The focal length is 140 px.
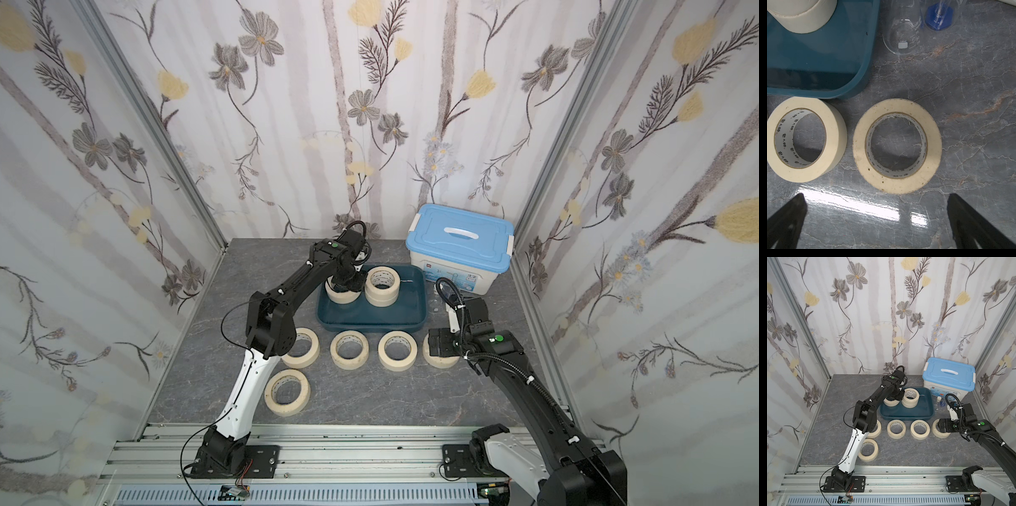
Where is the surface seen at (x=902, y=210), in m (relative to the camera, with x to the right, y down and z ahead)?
(0.015, 0.119, 0.220)

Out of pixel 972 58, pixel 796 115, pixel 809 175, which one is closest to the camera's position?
pixel 809 175

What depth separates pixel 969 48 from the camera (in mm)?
234

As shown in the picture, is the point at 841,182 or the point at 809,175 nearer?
the point at 809,175

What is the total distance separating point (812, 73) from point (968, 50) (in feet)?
0.831

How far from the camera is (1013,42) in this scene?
0.234 metres

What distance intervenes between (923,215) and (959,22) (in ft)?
0.920

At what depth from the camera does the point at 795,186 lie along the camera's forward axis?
22.4cm

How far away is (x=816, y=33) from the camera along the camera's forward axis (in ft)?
0.776

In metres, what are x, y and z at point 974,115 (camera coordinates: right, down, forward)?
(0.120, -0.013, 0.228)

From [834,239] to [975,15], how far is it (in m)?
0.392

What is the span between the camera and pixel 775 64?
0.768ft

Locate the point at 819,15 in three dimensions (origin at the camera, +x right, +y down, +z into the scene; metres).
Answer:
(-0.115, -0.163, 0.213)

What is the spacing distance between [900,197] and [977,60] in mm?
224

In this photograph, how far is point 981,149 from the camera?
0.225m

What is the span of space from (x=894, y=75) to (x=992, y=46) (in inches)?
6.02

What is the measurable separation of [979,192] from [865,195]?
16.2 centimetres

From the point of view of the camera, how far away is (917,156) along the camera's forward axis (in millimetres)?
225

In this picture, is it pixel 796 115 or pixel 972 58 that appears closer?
pixel 796 115

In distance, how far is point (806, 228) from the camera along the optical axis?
220 mm

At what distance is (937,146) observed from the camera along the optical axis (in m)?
0.190

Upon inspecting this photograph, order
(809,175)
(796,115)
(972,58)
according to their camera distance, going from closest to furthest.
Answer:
(809,175) < (796,115) < (972,58)

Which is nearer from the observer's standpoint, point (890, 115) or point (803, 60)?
point (890, 115)
